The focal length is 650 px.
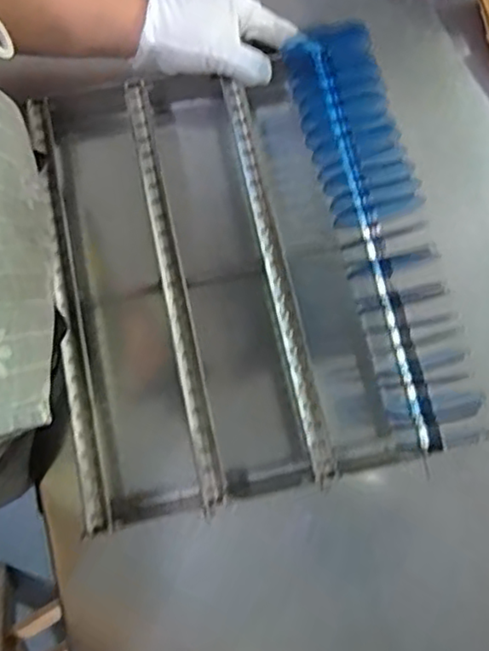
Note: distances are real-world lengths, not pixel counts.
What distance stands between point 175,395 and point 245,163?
0.481 m

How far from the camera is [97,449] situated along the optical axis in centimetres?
46.5

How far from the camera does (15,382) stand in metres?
0.284

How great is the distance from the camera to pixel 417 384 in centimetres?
47.7

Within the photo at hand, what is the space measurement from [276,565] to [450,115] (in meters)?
0.412

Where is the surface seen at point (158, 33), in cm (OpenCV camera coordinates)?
(-6.2, -21.0, 43.1)

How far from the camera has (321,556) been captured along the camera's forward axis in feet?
1.988

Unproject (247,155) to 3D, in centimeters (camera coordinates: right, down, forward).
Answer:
(0.2, -13.0, 47.3)

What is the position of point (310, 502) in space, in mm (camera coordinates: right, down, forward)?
(55, 141, 613)

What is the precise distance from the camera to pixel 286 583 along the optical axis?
0.612 metres

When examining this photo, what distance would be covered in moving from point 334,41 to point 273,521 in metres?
0.409

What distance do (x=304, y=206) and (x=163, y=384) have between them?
0.407 metres

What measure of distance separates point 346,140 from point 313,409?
188 millimetres

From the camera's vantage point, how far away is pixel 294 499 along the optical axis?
618 millimetres

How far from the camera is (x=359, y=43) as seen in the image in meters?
0.425

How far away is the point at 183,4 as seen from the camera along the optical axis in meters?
0.434

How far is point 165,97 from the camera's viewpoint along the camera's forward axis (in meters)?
0.519
